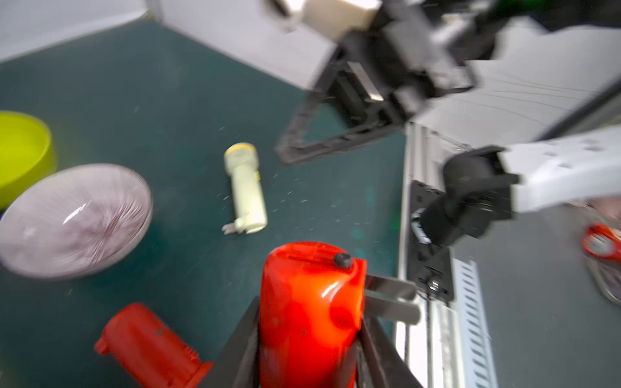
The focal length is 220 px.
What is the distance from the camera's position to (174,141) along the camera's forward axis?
0.351 m

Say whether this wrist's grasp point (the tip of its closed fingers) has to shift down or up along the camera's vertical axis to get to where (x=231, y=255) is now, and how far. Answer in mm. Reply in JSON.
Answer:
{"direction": "down", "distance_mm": 30}

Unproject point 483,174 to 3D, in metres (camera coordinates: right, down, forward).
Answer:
(0.209, -0.014, 0.258)

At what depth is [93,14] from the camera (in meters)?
0.467

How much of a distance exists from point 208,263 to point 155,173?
0.150 metres

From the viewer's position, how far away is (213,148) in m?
0.362

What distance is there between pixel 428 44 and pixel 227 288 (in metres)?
0.278

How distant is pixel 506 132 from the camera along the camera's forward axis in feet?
1.694

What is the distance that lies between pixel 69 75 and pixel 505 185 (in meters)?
0.669

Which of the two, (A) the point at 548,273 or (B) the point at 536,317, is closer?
(B) the point at 536,317

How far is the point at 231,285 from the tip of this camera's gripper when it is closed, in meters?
0.191

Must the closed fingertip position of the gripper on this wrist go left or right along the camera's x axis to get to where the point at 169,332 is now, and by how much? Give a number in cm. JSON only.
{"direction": "left", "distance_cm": 12.6}

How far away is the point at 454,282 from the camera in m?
0.320

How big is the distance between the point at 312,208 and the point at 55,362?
0.972 feet

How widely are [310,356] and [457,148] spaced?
24.29 inches

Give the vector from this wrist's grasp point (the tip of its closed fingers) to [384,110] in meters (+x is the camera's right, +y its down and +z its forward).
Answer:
(0.053, -0.099, 0.052)

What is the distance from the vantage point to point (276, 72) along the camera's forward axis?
60.5 centimetres

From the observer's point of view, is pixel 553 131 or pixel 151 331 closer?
pixel 151 331

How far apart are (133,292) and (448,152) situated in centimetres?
62.8

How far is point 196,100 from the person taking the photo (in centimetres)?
41.5

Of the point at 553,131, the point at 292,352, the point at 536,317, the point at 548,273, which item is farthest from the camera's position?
the point at 553,131

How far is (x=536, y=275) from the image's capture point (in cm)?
37.1

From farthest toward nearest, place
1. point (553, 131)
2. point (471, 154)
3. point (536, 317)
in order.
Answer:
point (553, 131) > point (536, 317) > point (471, 154)

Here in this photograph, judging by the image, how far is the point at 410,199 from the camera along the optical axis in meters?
0.398

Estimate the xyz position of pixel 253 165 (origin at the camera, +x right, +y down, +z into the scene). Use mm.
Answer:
(-78, -30, 319)

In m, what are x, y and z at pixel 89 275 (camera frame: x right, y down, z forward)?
(-0.229, 0.088, 0.228)
